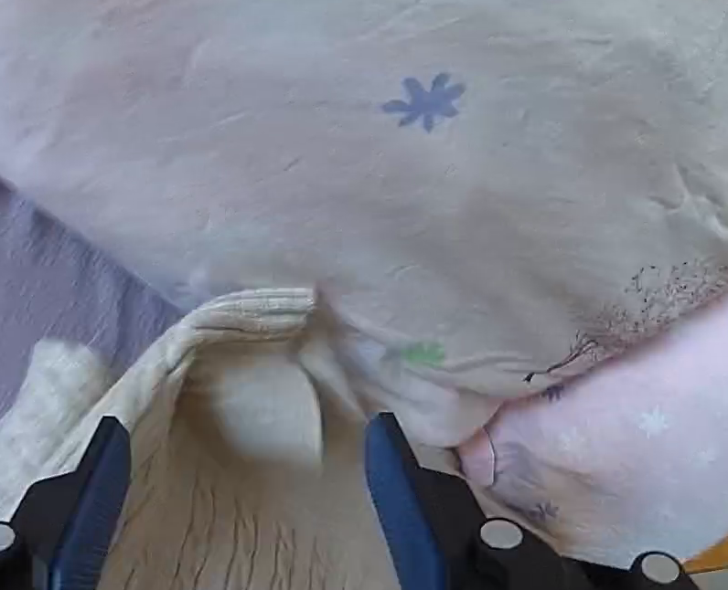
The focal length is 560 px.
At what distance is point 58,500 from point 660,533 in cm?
50.0

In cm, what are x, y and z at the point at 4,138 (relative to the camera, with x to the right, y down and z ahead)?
(-10.6, -4.8, 13.9)

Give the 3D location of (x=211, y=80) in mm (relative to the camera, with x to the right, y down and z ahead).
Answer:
(-39, -58, 139)

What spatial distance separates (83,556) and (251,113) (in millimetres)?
119

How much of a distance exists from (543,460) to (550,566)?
1.054 ft

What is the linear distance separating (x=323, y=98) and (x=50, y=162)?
8.2 cm

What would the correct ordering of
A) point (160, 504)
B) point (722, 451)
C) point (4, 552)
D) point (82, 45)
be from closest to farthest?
point (4, 552), point (82, 45), point (160, 504), point (722, 451)

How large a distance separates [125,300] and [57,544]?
15.3cm

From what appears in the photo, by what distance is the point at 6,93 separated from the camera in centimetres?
12.9

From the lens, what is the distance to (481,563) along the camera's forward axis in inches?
3.01

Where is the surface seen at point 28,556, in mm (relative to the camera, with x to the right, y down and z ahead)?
(-47, 39, 64)

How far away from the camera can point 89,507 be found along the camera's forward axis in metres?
0.080

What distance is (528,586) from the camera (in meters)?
0.069

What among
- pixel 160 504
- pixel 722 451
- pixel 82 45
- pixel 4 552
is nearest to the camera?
pixel 4 552

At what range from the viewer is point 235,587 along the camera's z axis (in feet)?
0.693

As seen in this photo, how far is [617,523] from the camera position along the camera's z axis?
40.3cm

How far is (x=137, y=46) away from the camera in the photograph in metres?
0.127

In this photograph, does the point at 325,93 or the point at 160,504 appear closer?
the point at 325,93

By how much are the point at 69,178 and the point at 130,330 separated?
7.5 cm

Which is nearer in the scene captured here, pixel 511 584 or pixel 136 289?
pixel 511 584

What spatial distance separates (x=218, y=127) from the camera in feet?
0.490

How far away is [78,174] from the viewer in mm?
149

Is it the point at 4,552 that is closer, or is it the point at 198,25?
the point at 4,552
